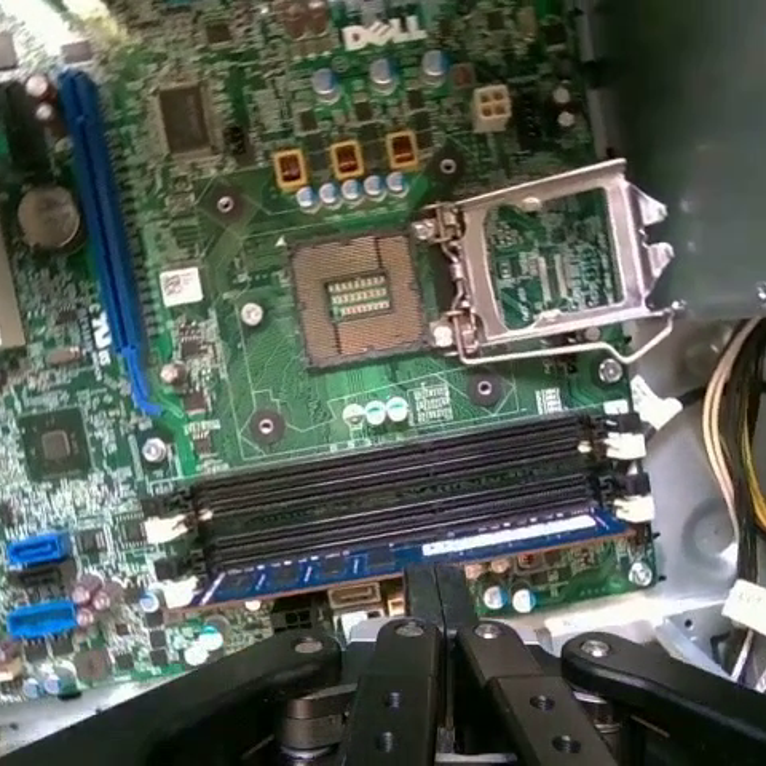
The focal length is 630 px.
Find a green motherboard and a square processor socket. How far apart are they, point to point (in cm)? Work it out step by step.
Green motherboard: at (284, 134), depth ≈ 20.8 cm
Square processor socket: at (359, 299), depth ≈ 21.2 cm
Gap across the image ≈ 5.9 cm
Depth gap = 21.2 - 20.8 = 0.4 cm
Straight-line distance = √(gap across the image² + depth gap²) = √(5.9² + 0.4²) = 5.9 cm
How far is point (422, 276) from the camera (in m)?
0.212
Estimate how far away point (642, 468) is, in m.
0.206
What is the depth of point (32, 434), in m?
0.213
